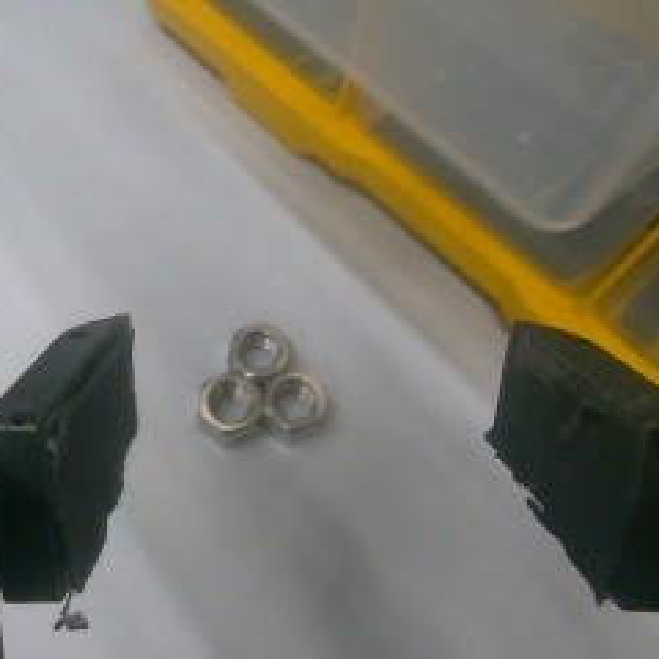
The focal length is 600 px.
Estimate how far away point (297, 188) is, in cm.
26.1
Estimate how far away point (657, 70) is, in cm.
14.5
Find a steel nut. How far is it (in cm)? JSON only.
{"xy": [295, 396], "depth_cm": 21.1}
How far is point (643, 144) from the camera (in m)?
0.156
